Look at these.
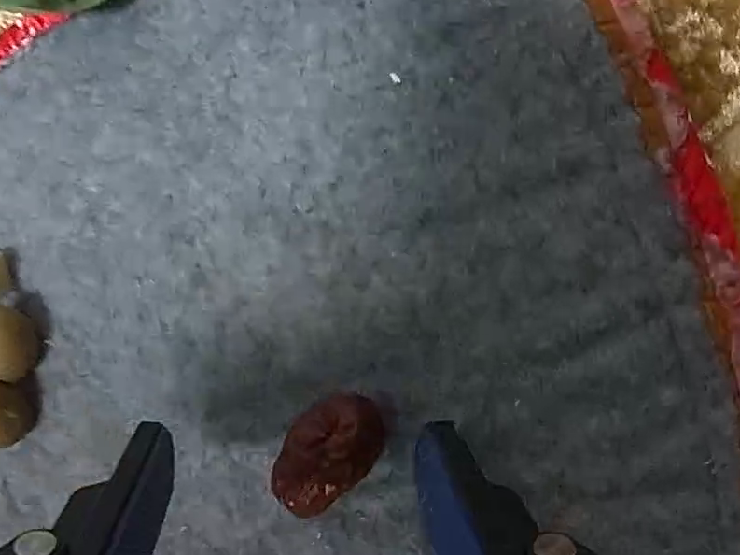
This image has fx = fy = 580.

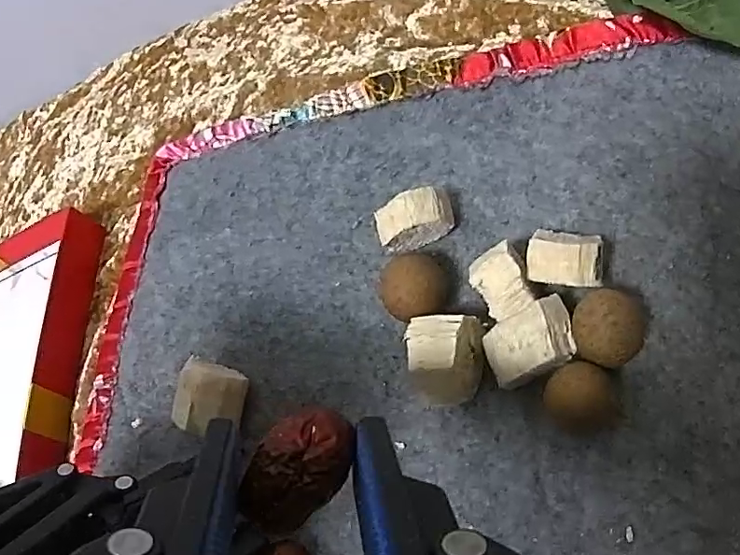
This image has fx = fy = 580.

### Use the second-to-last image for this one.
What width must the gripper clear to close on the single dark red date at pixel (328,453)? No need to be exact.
About 2 cm.

